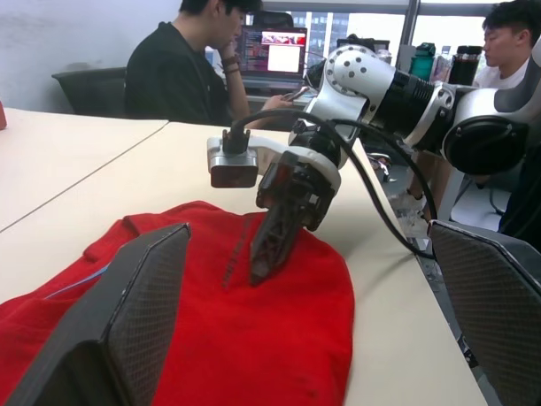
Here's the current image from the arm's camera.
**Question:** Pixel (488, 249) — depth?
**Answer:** 75mm.

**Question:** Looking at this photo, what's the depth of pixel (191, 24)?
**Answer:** 929mm.

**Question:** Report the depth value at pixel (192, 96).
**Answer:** 923mm.

